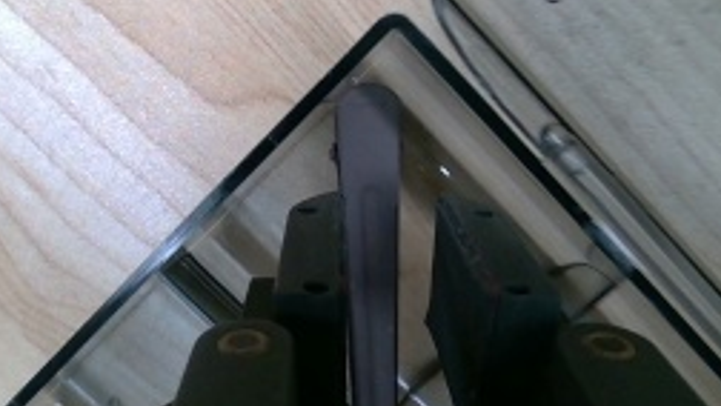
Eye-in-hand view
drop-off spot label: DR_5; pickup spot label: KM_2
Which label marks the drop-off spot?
DR_5
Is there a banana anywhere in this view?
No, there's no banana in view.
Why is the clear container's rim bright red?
The rim isn't bright red; it looks dark, almost black.
Need the farther of the dark grey flat handle @ (364, 170) and the spot at (210, 284) from the camera.
spot at (210, 284)
Tell me the distance between the camera and the spot at (181, 367). [millimetres] Leave out the unit.
145
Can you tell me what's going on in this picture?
Two black gripper fingers reach over a clear, dark-rimmed container on a pale wood-grain surface, with a long dark grey flat object with a rounded end between them.
